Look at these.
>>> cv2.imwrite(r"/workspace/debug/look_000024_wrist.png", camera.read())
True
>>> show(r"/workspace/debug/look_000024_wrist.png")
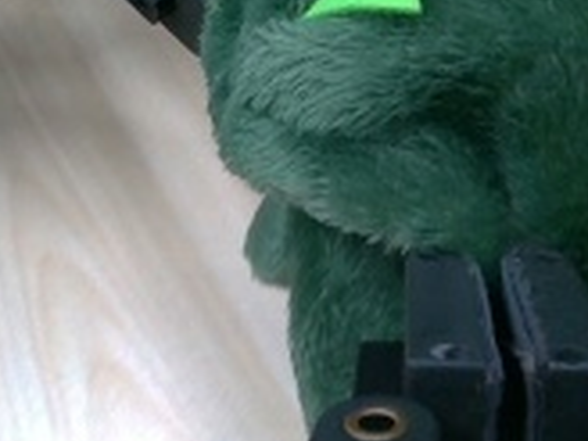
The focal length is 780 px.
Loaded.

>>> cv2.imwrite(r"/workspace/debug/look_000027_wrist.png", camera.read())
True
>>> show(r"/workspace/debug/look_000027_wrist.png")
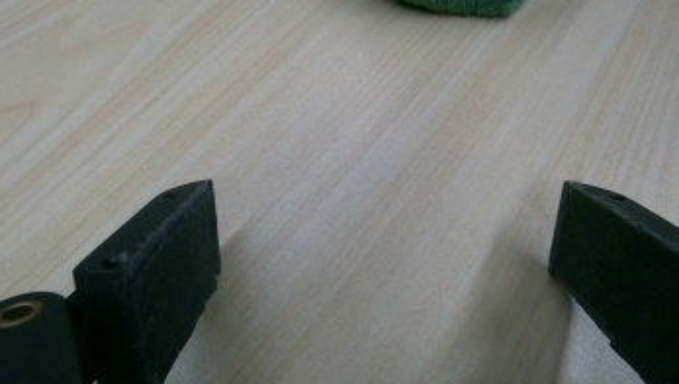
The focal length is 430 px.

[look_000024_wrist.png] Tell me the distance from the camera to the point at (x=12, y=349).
~217 mm

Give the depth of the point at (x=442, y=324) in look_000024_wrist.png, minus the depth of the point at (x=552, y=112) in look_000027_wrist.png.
-43 mm

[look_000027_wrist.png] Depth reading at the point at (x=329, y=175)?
~115 mm

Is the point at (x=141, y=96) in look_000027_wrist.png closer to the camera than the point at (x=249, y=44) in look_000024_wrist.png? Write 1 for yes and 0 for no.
0

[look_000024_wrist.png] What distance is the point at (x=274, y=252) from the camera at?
~130 mm

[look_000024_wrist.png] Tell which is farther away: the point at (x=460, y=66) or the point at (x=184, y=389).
the point at (x=184, y=389)

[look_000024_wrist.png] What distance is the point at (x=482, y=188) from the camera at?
~101 mm

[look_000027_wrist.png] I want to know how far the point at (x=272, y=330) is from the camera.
~98 mm

